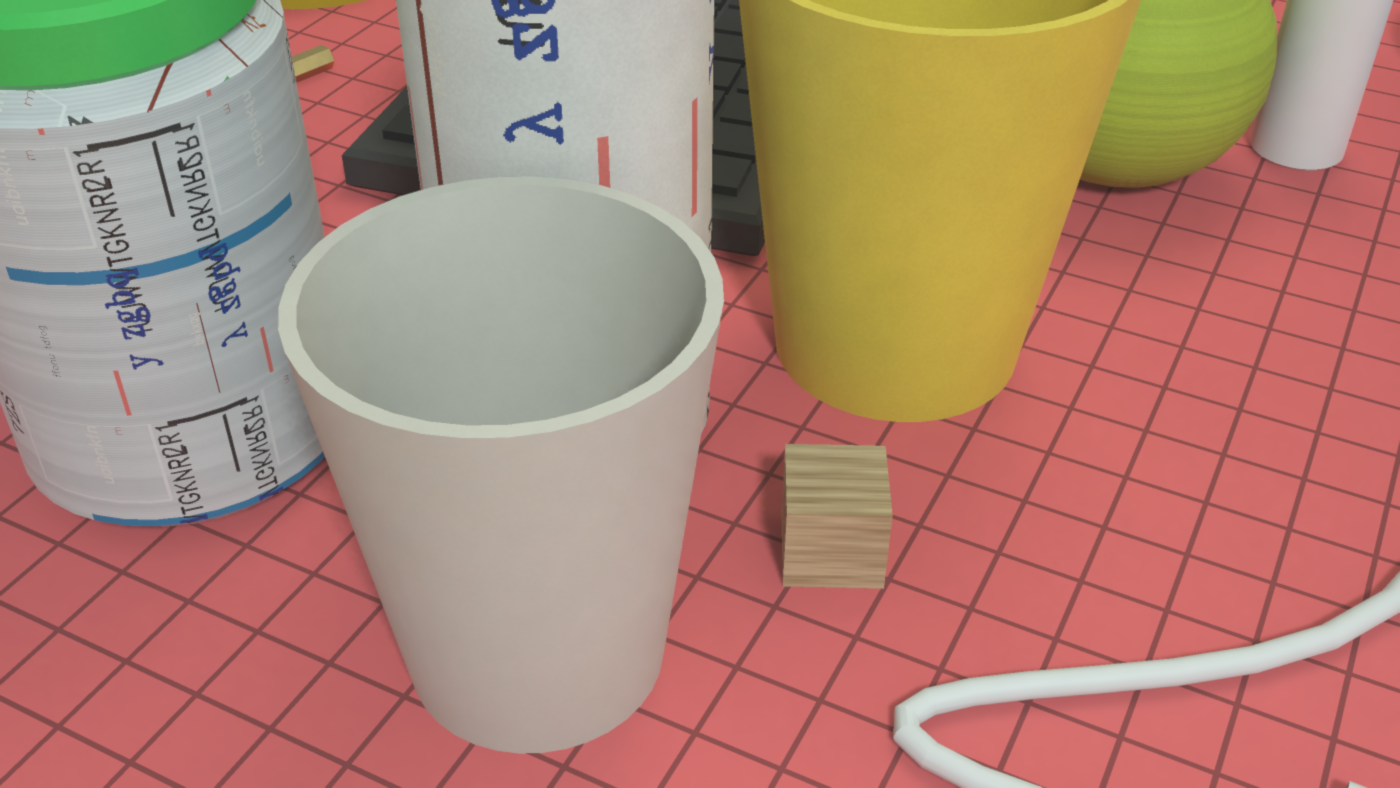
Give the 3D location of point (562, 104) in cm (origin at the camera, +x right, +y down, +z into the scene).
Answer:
(-2.6, -5.5, 28.5)

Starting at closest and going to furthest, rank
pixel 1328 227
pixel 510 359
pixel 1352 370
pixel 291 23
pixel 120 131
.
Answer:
pixel 120 131 < pixel 510 359 < pixel 1352 370 < pixel 1328 227 < pixel 291 23

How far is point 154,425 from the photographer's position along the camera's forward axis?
1.056ft

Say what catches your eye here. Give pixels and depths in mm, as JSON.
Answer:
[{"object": "block", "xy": [835, 516], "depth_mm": 321}]

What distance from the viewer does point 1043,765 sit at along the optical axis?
29.8cm

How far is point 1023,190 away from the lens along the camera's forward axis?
1.082 feet

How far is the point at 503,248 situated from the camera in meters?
0.295

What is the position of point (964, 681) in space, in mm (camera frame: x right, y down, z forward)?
(54, 59, 307)

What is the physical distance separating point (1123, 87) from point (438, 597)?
9.94 inches

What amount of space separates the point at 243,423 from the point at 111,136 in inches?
2.98

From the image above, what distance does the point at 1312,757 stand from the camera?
0.300 metres

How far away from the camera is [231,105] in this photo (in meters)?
0.293

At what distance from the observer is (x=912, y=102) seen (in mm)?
309

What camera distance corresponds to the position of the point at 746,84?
1.568 feet

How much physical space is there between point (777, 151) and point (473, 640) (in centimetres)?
13.4

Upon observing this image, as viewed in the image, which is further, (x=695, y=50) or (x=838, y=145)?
(x=838, y=145)

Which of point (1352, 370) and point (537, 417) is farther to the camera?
point (1352, 370)

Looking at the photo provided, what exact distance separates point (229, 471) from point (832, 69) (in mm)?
159
